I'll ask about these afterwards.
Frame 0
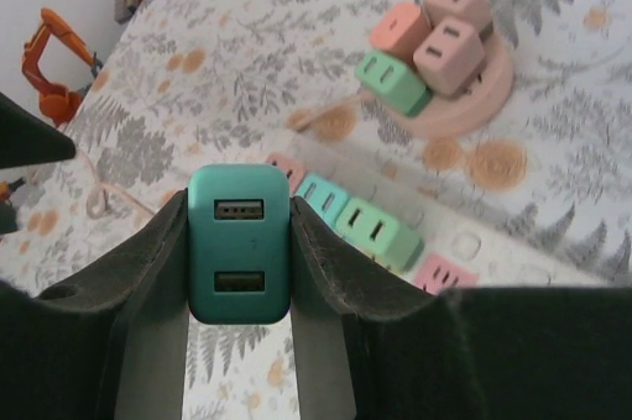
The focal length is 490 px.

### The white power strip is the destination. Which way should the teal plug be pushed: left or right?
Right

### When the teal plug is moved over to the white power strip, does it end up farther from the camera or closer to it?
Farther

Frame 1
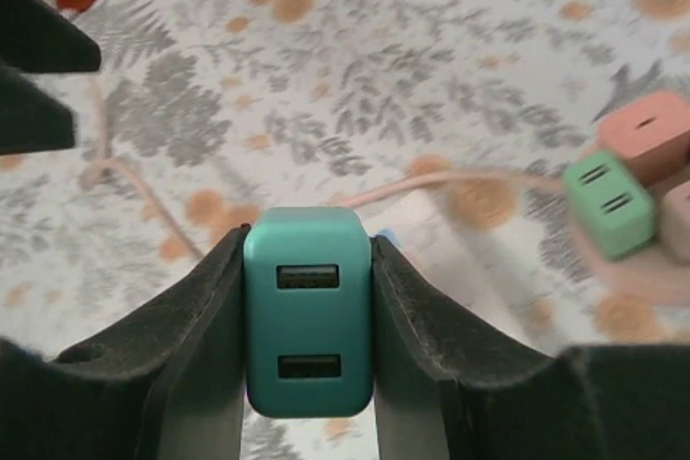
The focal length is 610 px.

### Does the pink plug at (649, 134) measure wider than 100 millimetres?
No

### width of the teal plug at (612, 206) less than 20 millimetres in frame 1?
No

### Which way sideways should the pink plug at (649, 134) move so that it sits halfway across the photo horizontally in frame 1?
Left

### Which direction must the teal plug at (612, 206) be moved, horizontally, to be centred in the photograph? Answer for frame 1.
Left

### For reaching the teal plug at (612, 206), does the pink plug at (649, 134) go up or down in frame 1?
Down

